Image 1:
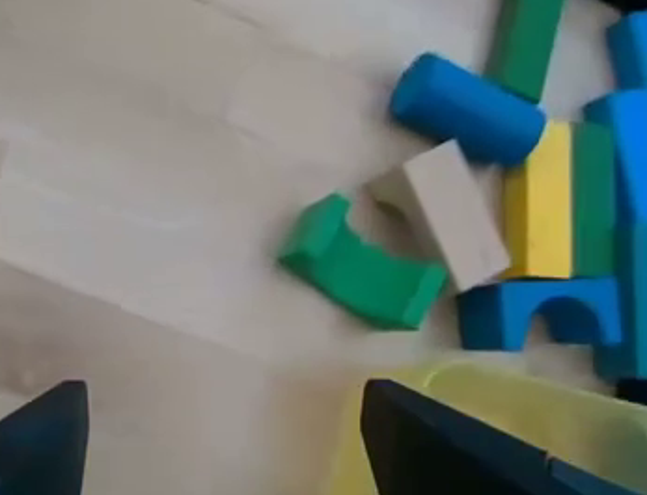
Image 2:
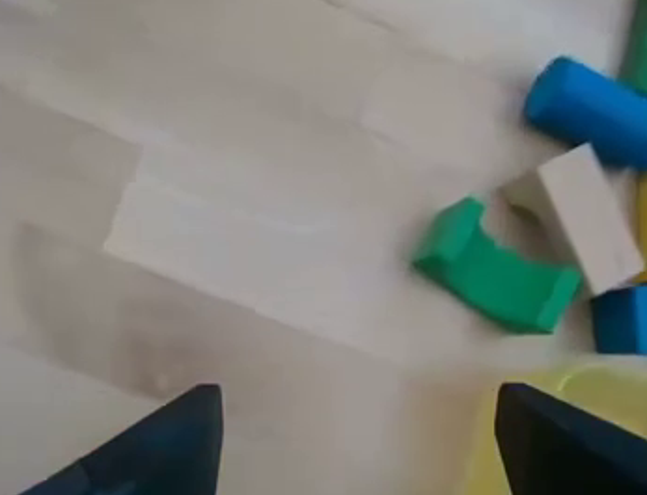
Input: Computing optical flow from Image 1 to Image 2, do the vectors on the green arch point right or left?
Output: right
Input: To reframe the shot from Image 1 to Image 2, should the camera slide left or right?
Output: left
